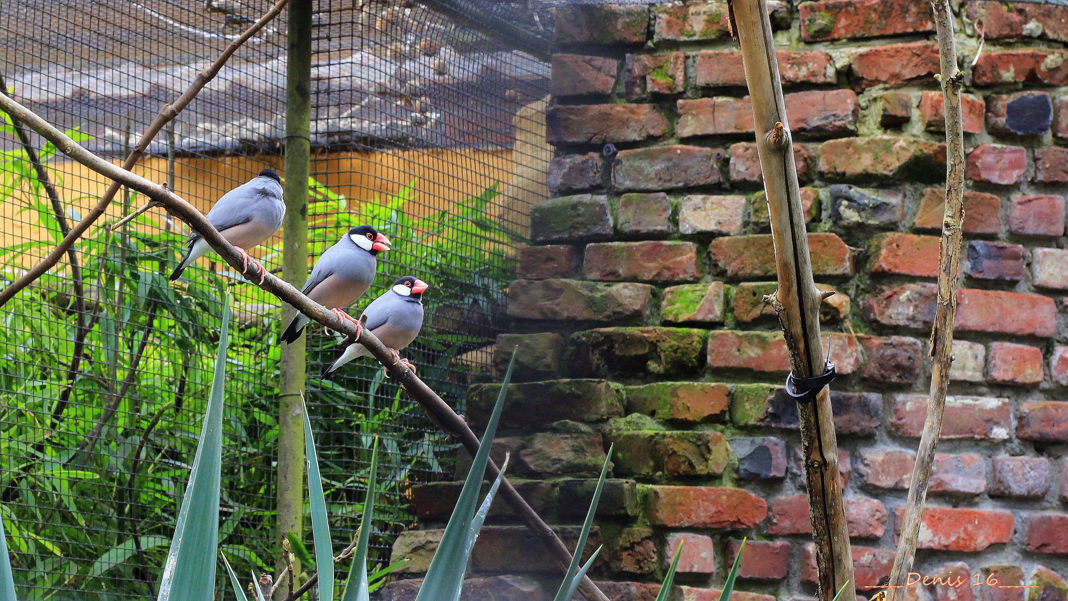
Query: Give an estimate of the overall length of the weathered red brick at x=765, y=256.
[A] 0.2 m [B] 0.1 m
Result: A
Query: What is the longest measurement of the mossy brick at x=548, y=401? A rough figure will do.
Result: 0.2 m
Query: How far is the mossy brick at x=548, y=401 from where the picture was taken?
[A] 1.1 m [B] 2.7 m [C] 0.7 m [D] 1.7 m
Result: D
